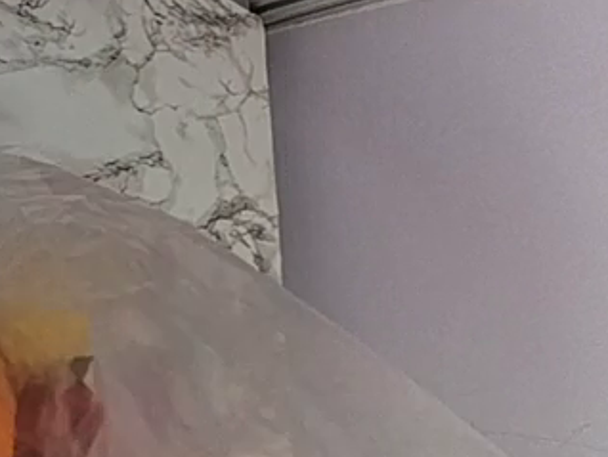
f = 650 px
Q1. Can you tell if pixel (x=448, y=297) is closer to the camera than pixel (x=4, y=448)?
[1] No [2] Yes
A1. [1] No

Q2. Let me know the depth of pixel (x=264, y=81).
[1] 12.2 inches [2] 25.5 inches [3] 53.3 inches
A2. [2] 25.5 inches

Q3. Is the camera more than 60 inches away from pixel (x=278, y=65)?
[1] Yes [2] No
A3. [2] No

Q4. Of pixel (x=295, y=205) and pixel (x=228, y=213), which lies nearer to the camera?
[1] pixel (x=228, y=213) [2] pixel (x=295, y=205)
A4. [1] pixel (x=228, y=213)

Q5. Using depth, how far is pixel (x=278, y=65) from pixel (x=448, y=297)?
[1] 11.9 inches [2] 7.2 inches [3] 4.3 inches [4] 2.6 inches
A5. [1] 11.9 inches

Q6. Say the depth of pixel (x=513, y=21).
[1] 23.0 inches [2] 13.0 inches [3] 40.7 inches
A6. [1] 23.0 inches

